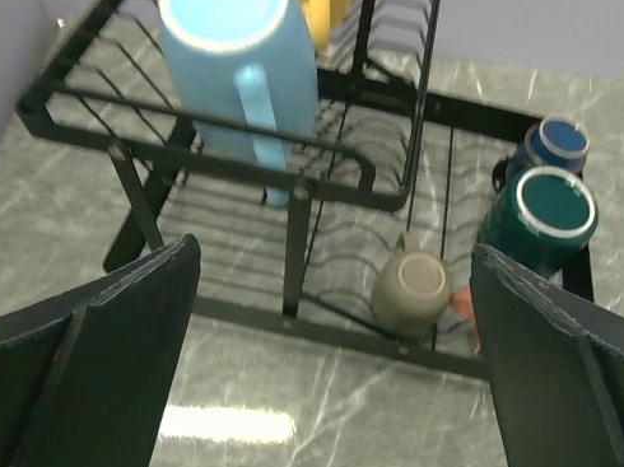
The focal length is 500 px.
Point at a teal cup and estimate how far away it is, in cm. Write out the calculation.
Pixel: (540, 222)
Edges: (501, 194), (587, 243)
Apparent span = √((587 - 501)² + (243 - 194)²) = 99 px
Actual span ≈ 8.1 cm
Depth = focal length × actual span / apparent span = 500 × 8.1 / 99 = 40.9 cm
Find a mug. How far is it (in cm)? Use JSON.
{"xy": [237, 43], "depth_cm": 21.5}
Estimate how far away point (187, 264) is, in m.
0.141
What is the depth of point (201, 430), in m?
0.401
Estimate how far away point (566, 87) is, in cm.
67.8
